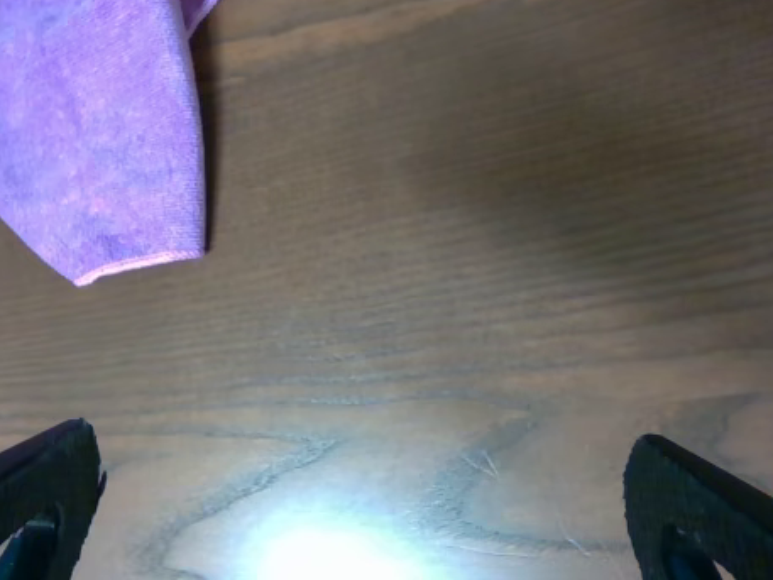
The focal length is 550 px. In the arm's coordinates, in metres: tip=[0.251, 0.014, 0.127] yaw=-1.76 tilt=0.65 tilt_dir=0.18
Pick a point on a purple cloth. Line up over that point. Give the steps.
Purple cloth: at (44, 88)
Where the gripper would land: (451, 414)
Offset right in the picture ≈ -0.211 m
Offset up in the picture ≈ 0.165 m
Picture right, in the arm's axes = (cos(yaw), sin(yaw)) = (cos(-1.76), sin(-1.76)) = (-0.188, -0.982)
Picture up, in the arm's axes = (-sin(yaw), cos(yaw)) = (0.982, -0.188)
Move = offset right × picture right + offset up × picture up = -0.211 × (-0.188, -0.982) + 0.165 × (0.982, -0.188) = (0.202, 0.176) m
New position = tip + move = (0.251, 0.014) + (0.202, 0.176) = (0.453, 0.190) m
Length of the move = √(0.202² + 0.176²) = 0.268 m
Lined up before the move (within 0.02 m)? 0.268 ≥ 0.02, so no
